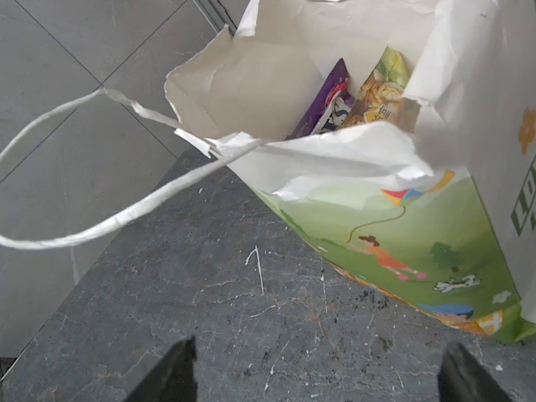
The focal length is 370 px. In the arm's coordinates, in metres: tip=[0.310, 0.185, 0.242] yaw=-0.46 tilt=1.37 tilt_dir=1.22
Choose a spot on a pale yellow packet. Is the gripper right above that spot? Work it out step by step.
Pale yellow packet: at (384, 90)
Spot straight below the gripper: below the image
Gap right in the image ~ 0.023 m
Gap up in the image ~ 0.218 m
Image right, in the arm's axes = (cos(yaw), sin(yaw)) = (cos(-0.46), sin(-0.46)) = (0.896, -0.444)
Image up, in the arm's axes = (-sin(yaw), cos(yaw)) = (0.444, 0.896)
Move = gap right * image right + gap up * image up = 0.023 * (0.896, -0.444) + 0.218 * (0.444, 0.896) = (0.117, 0.185) m
Target = tip + move = (0.310, 0.185) + (0.117, 0.185) = (0.427, 0.370) m
Distance to move = sqrt(0.117**2 + 0.185**2) = 0.219 m
Lined up (within 0.02 m)? 0.219 >= 0.02, so no
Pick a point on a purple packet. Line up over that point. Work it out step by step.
Purple packet: at (328, 103)
Spot straight below the gripper: below the image
Gap right in the image ~ -0.024 m
Gap up in the image ~ 0.224 m
Image right, in the arm's axes = (cos(yaw), sin(yaw)) = (cos(-0.46), sin(-0.46)) = (0.896, -0.444)
Image up, in the arm's axes = (-sin(yaw), cos(yaw)) = (0.444, 0.896)
Move = gap right * image right + gap up * image up = -0.024 * (0.896, -0.444) + 0.224 * (0.444, 0.896) = (0.078, 0.211) m
Target = tip + move = (0.310, 0.185) + (0.078, 0.211) = (0.388, 0.396) m
Distance to move = sqrt(0.078**2 + 0.211**2) = 0.225 m
Lined up already (within 0.02 m)? 0.225 >= 0.02, so no
